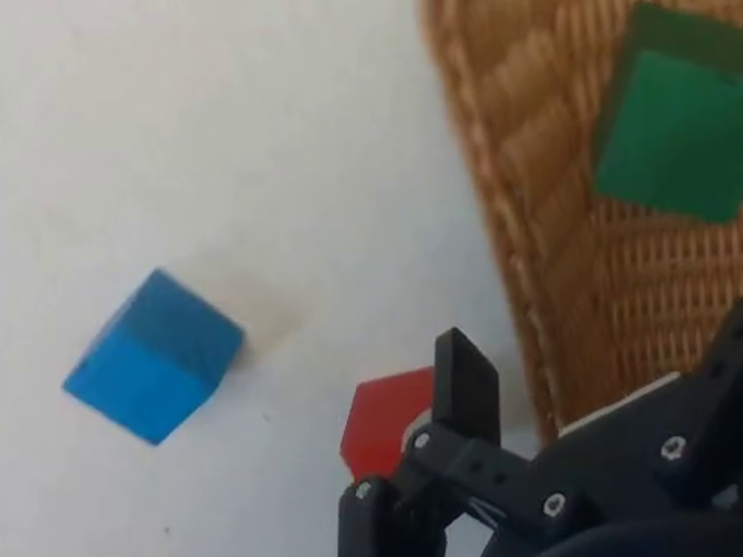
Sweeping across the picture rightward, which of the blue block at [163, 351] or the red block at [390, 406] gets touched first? the blue block
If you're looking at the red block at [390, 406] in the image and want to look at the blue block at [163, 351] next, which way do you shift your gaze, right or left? left
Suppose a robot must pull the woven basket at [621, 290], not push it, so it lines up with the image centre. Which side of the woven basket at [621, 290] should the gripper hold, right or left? left
